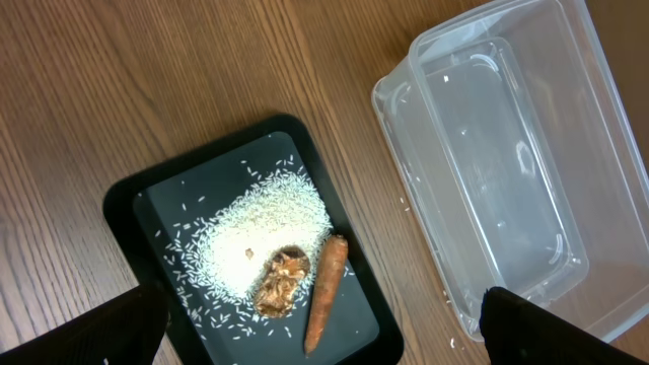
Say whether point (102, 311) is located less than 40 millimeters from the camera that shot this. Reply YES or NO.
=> NO.
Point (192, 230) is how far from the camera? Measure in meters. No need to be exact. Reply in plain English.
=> From the viewpoint of this photo, point (192, 230) is 0.32 meters away.
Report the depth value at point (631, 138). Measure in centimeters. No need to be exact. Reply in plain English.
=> From where the picture was taken, point (631, 138) is about 31 centimeters away.
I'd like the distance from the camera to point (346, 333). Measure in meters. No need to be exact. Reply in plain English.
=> The range from the camera to point (346, 333) is 0.35 meters.
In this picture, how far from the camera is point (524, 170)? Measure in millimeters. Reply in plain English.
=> Point (524, 170) lies at roughly 401 millimeters from the camera.
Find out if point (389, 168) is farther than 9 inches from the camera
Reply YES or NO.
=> YES.
